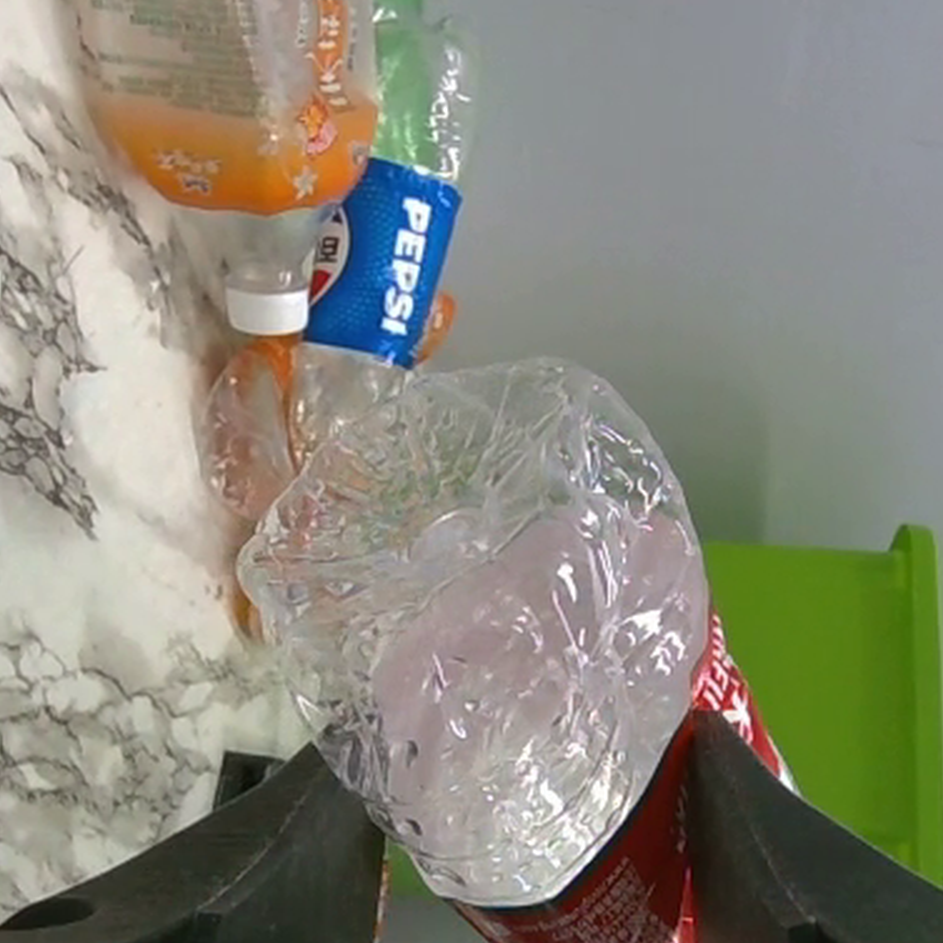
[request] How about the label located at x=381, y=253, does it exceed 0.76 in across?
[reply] yes
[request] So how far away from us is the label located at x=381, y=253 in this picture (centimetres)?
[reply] 39.2 cm
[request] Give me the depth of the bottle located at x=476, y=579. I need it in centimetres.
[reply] 10.5 cm
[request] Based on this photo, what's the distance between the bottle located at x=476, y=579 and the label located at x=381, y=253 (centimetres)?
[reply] 32.5 cm
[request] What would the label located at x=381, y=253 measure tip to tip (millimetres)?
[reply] 75 mm
